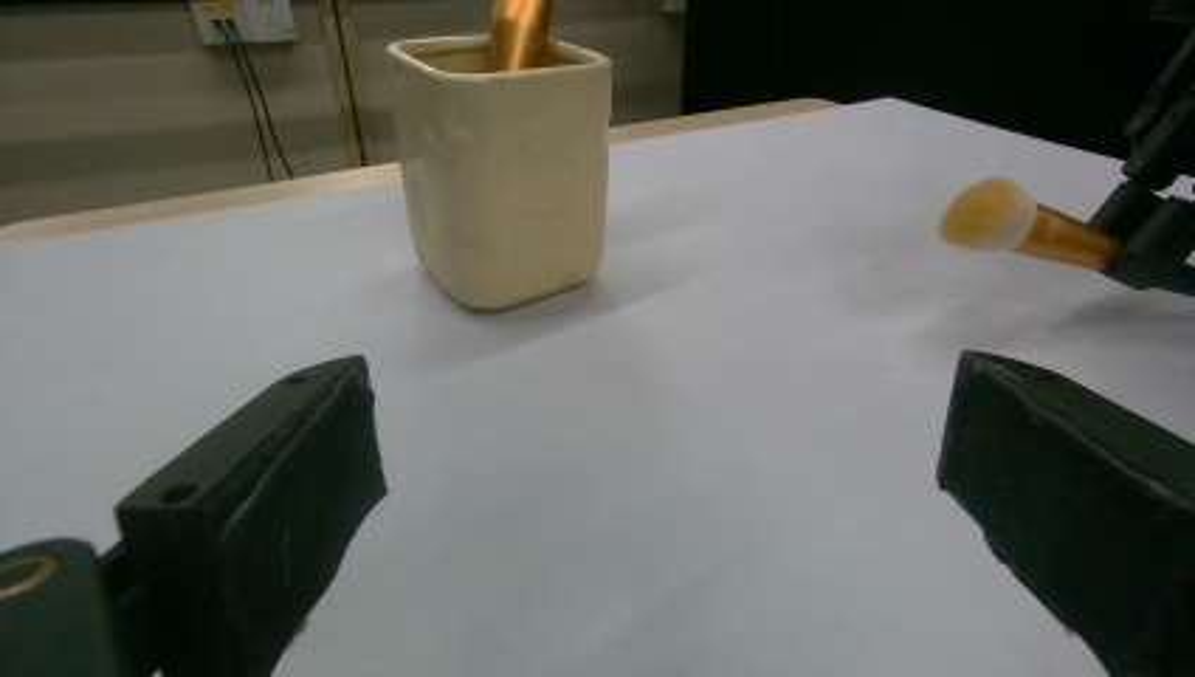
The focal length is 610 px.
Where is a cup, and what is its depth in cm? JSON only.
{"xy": [503, 162], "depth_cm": 24.9}
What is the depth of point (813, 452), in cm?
22.6
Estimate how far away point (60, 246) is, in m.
0.336
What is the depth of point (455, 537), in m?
0.192
